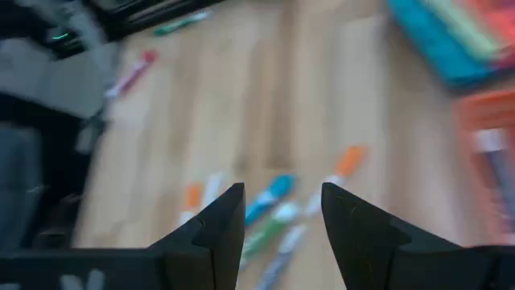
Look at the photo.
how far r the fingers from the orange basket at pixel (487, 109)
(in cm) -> 19.3 cm
